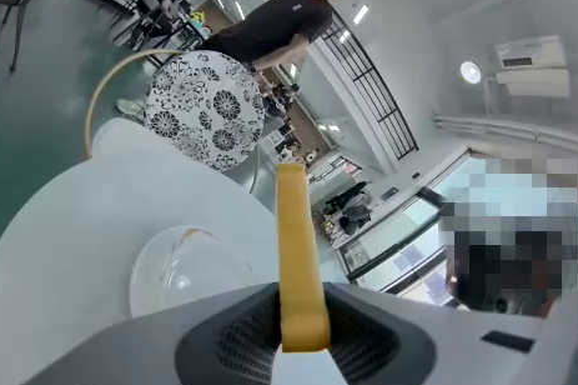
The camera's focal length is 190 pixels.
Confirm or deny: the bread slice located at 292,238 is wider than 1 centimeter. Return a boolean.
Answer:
True
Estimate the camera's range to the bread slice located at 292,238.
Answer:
Close to 10.8 centimeters.
